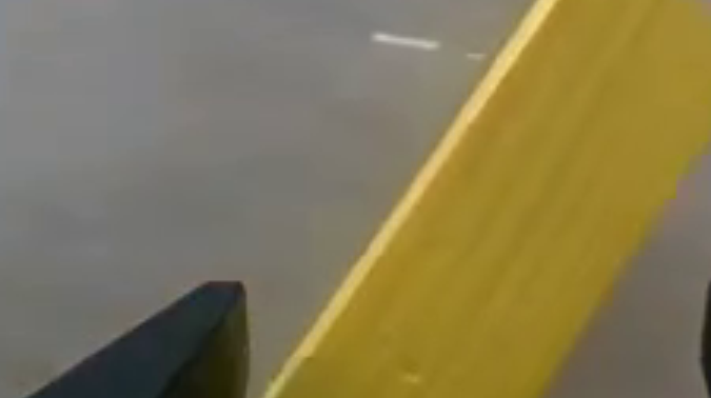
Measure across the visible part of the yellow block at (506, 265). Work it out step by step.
Actual size ≈ 2.3 cm
Opposite edges: (403, 194), (590, 323)
Size in pixels = sqrt((590 - 403)^2 + (323 - 194)^2) = 227 px
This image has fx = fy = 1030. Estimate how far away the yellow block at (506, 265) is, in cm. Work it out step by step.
Distance from the camera = focal length * actual size / size in pixels = 1030 * 2.3 / 227 = 10.4 cm
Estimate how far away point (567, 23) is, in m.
0.103
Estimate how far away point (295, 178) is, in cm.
12.6
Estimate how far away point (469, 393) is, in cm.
10.2
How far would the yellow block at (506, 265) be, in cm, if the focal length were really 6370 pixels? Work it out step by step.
Distance from the camera = focal length * actual size / size in pixels = 6370 * 2.3 / 227 = 64.5 cm
